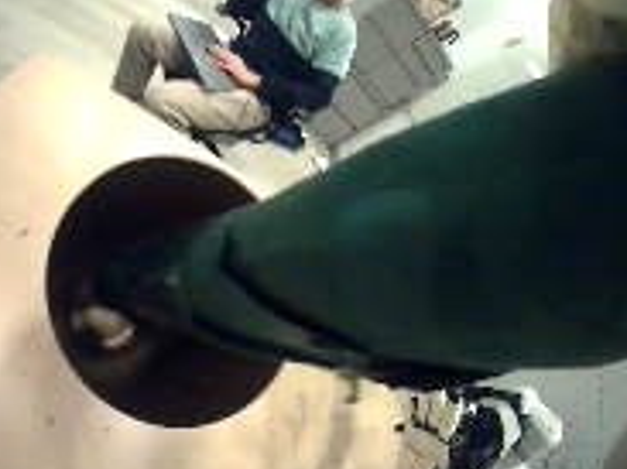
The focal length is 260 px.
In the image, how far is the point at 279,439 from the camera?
1.240 ft

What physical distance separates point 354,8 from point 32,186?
2.243m

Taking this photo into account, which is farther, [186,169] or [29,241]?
[29,241]

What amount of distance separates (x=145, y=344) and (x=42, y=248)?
171 mm

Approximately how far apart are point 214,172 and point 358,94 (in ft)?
7.460

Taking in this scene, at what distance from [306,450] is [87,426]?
1.319 feet

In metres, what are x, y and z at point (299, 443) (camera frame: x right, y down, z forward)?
(-0.008, 0.401, 0.409)

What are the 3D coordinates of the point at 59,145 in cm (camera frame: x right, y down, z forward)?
(-33.6, -12.4, 22.7)

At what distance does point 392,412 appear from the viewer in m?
0.725

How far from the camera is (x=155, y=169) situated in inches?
3.64

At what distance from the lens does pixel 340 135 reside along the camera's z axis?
2426 mm

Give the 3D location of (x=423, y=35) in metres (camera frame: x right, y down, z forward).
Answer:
(0.873, -1.427, 1.535)

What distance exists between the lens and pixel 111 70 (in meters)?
0.915

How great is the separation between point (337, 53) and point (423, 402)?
3.408 ft

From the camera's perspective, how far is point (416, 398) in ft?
1.054

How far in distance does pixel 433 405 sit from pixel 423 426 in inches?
1.66

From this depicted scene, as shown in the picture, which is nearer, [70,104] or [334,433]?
[70,104]

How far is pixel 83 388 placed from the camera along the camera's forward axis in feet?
0.610

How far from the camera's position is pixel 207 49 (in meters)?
0.674

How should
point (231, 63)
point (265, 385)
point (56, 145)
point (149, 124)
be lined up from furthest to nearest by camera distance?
point (231, 63), point (149, 124), point (56, 145), point (265, 385)

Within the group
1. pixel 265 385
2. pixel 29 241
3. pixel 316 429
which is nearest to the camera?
pixel 265 385

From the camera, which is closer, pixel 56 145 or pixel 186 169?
pixel 186 169

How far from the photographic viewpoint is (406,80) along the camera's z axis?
1.882 meters
